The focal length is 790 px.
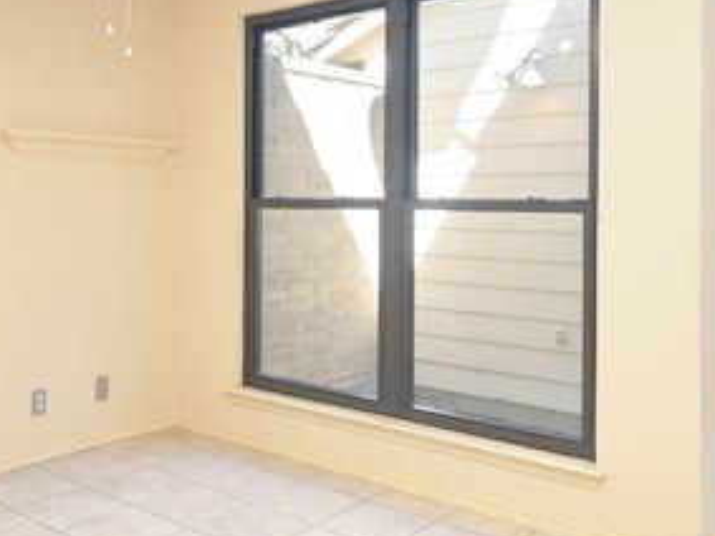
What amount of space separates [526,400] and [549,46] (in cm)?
183

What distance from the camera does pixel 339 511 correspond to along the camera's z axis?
11.0 ft

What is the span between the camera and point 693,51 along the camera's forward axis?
2.68 m

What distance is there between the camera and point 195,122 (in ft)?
14.2

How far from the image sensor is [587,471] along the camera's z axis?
303 centimetres

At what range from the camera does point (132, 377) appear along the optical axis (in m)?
4.31

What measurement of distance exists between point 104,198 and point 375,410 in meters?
1.75

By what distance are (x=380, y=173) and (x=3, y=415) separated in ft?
6.89

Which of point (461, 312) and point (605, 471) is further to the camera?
point (461, 312)

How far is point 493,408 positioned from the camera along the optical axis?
4.22 m

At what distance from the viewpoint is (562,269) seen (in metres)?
3.88

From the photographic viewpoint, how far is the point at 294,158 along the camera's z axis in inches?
170

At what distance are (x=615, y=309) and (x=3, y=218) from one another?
2.70 metres

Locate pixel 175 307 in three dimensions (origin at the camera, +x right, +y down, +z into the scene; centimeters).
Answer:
(-104, 21, 450)

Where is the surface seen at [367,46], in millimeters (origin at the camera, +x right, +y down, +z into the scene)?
(48, -1141, 3963)

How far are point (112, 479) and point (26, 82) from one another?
1.90 metres

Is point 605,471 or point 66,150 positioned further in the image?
point 66,150

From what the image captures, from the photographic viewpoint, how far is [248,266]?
423cm

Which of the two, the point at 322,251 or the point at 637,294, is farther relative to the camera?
the point at 322,251

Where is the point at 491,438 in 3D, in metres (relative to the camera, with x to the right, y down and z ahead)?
(0.54, 0.69, 3.35)

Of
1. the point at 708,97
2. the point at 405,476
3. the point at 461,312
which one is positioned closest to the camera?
the point at 708,97

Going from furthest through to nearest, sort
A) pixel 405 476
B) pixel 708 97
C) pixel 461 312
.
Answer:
1. pixel 461 312
2. pixel 405 476
3. pixel 708 97

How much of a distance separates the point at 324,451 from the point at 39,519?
130 cm
